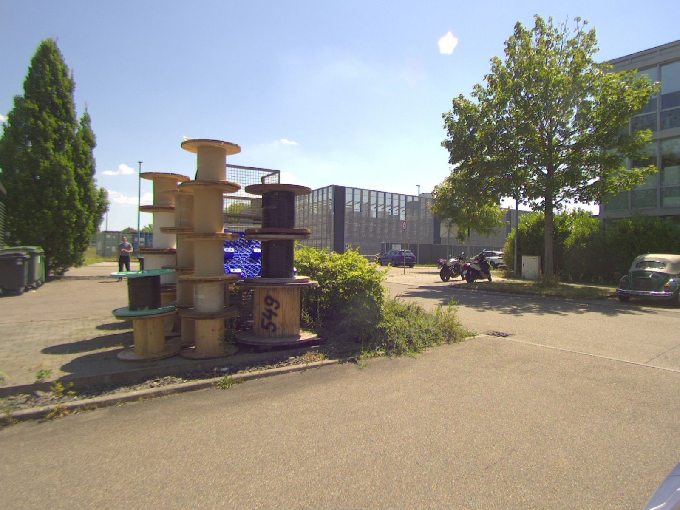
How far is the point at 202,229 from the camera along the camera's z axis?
581 cm

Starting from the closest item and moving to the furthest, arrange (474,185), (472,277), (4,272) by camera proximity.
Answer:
(4,272) → (474,185) → (472,277)

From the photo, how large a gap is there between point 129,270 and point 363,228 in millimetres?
47665

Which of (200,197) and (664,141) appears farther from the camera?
(664,141)

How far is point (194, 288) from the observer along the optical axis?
5988mm

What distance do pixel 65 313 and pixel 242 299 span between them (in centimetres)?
480

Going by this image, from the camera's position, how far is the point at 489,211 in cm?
2602

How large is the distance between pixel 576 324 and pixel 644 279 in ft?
16.8

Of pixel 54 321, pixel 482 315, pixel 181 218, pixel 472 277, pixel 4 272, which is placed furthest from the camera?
pixel 472 277

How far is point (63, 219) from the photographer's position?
663 inches

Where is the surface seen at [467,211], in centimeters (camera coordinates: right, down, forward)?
(879, -293, 2871)

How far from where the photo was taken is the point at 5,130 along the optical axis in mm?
16474

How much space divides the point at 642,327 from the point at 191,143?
8.89 meters

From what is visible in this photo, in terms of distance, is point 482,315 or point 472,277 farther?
point 472,277

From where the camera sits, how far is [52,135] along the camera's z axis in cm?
1683

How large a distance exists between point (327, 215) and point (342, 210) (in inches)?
78.9

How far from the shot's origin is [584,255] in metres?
18.6

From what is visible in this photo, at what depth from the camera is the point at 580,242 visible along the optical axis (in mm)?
18788

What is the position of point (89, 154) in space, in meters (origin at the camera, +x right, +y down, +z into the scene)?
(-10.48, -4.08, 18.04)

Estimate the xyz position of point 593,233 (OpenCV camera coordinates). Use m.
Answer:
(11.70, -0.97, 19.01)

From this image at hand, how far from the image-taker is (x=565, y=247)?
1934 cm

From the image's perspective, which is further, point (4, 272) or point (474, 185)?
point (474, 185)

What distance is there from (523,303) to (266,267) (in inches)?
326
